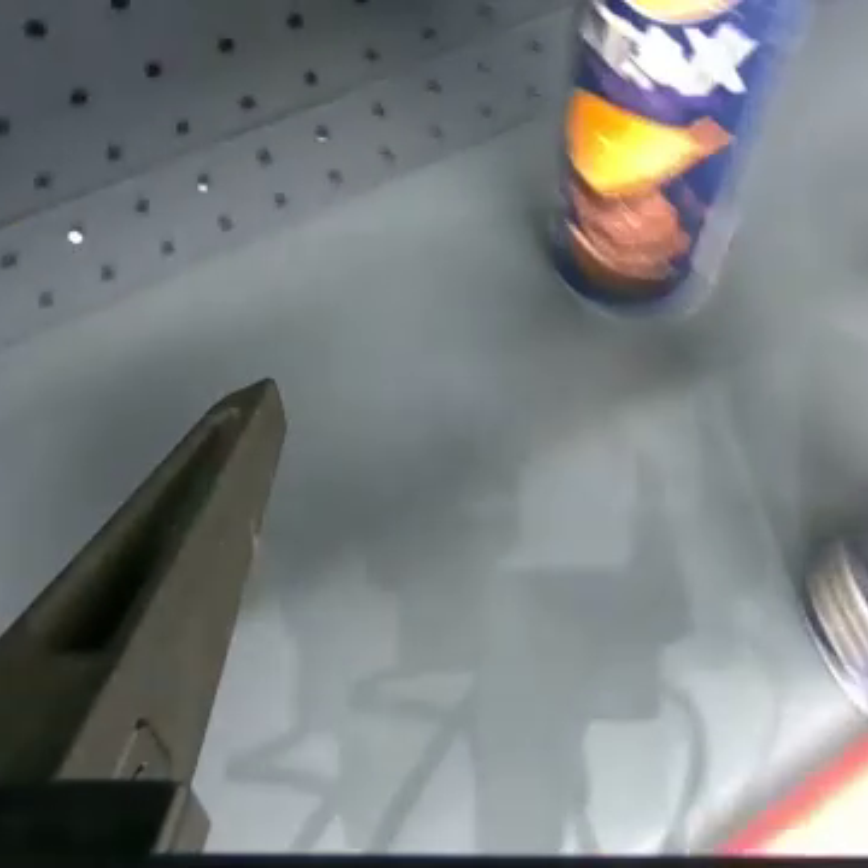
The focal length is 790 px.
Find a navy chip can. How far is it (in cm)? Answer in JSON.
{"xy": [676, 56], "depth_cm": 21.6}
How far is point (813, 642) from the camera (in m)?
0.27
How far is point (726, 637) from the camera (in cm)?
26.8
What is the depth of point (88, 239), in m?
0.31
